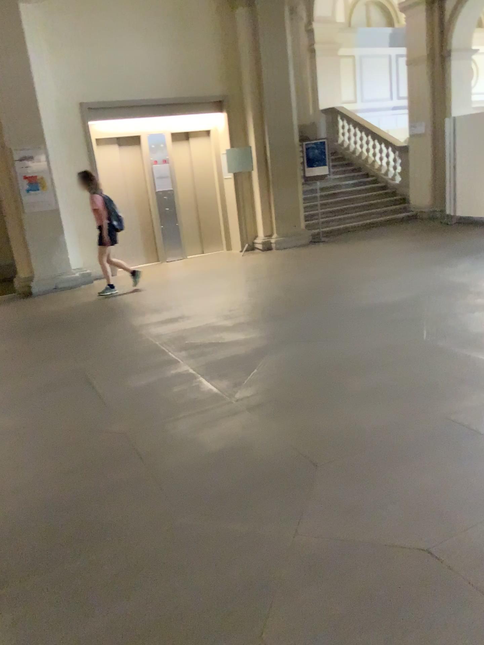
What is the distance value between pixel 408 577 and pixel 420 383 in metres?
1.75

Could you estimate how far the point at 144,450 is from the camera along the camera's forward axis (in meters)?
3.01

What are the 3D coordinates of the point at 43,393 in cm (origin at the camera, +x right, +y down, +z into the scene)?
(-150, 59, 404)

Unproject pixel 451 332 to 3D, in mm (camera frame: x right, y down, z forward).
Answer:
(1706, 139, 4336)

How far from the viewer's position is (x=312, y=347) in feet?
14.1

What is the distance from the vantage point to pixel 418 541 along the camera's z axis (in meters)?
2.07

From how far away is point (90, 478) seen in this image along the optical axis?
9.15ft

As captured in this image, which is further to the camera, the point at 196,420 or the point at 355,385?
the point at 355,385

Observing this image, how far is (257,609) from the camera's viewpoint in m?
1.84

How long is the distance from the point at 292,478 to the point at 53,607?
3.82 ft

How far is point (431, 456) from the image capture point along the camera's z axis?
104 inches

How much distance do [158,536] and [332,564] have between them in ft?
2.44

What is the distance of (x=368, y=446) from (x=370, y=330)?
189cm

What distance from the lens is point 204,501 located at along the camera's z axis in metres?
2.48

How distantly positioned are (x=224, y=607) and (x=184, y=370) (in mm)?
2406

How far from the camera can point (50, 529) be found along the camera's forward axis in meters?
2.42

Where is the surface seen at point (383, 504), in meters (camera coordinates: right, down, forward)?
(0.62, 0.82, 2.32)

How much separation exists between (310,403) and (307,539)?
4.16 feet

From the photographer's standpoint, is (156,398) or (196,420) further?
(156,398)

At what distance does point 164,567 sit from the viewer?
2094 mm
